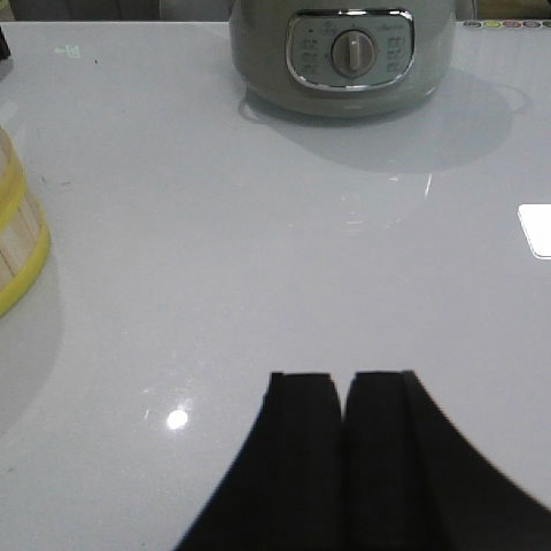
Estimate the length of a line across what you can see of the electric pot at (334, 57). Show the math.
Real size ≈ 22.7 cm
Edges: (233, 58), (449, 58)
Size in pixels = 449 - 233 = 216 px
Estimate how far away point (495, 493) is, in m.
0.080
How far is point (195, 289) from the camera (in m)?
0.422
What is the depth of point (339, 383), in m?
0.360
